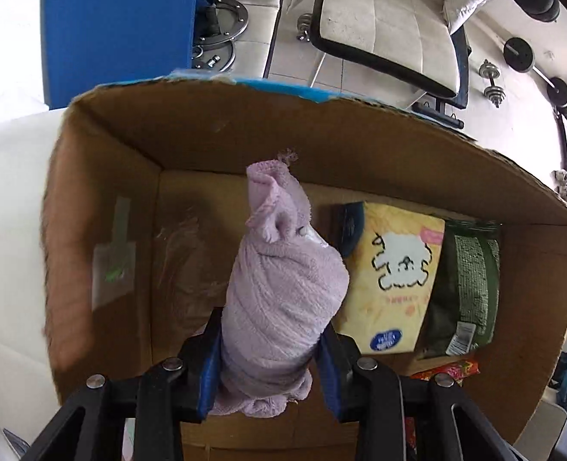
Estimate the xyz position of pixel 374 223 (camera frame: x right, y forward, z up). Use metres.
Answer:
(0.050, 0.138, 0.004)

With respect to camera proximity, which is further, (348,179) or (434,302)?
(434,302)

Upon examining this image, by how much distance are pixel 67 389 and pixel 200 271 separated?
0.11m

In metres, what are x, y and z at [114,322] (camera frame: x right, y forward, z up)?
(-0.087, 0.109, -0.046)

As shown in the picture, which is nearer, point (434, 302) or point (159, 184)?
point (159, 184)

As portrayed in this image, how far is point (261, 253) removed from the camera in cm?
9.0

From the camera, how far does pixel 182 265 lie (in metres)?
0.16

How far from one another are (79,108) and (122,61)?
0.42 metres

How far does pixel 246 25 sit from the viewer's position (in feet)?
1.40

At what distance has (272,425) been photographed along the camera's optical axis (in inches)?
7.07

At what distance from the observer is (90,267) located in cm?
8.8

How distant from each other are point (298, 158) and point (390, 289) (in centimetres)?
8.9

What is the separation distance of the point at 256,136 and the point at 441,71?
0.71m

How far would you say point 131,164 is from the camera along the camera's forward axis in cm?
11.3

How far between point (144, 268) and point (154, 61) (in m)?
0.39

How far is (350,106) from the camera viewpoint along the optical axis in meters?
0.07

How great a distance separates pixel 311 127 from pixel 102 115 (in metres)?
0.07

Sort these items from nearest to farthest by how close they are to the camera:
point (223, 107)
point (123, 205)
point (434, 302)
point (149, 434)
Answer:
point (149, 434)
point (223, 107)
point (123, 205)
point (434, 302)

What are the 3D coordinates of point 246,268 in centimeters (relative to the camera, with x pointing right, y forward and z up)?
(-1.3, 9.1, -1.3)

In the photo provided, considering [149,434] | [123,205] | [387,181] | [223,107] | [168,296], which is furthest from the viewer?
[168,296]

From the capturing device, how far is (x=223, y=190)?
6.40 inches

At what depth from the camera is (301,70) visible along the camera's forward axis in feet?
2.86
